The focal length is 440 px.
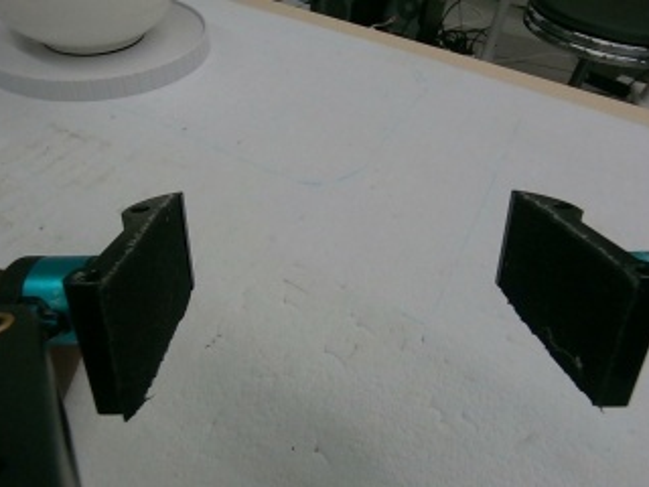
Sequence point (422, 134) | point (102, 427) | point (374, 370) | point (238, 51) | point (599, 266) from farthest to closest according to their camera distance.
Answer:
point (238, 51), point (422, 134), point (374, 370), point (102, 427), point (599, 266)

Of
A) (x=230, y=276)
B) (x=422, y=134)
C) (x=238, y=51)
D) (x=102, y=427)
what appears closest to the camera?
(x=102, y=427)

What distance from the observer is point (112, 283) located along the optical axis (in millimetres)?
73

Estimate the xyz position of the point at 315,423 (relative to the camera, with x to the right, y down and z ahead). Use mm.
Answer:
(-3, 64, 156)

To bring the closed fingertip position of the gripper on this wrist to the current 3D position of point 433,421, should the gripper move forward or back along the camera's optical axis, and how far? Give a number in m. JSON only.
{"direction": "forward", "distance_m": 0.047}

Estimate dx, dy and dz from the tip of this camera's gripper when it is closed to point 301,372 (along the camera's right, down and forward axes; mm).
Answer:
(-14, 43, 56)

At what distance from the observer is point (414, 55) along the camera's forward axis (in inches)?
14.47

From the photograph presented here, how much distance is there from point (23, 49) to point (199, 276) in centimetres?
24.9

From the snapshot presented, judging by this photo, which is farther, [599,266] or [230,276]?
[230,276]

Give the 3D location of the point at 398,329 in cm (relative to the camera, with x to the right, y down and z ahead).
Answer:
(3.1, 3.6, 18.5)

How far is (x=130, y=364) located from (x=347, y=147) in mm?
215

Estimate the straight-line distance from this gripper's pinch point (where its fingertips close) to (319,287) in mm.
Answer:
86

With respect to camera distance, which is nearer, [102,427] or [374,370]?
[102,427]

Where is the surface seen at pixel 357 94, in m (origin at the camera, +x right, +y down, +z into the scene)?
(0.024, -0.108, 0.318)

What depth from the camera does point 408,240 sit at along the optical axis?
0.727 ft

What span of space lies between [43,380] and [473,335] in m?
0.165

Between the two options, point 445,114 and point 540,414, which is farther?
point 445,114

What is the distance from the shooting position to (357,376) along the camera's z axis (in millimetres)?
170

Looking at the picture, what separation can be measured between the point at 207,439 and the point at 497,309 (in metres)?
0.131

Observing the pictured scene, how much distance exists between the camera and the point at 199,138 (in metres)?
0.268

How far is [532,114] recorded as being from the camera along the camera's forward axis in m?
0.315

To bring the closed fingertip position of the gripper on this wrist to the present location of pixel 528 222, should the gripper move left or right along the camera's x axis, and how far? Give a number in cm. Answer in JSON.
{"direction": "right", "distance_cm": 4.0}

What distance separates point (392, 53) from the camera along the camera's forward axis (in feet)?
1.203

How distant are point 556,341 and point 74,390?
6.17 inches

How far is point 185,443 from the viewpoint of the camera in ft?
0.484

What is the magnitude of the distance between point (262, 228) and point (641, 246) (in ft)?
0.639

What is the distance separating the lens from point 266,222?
0.223m
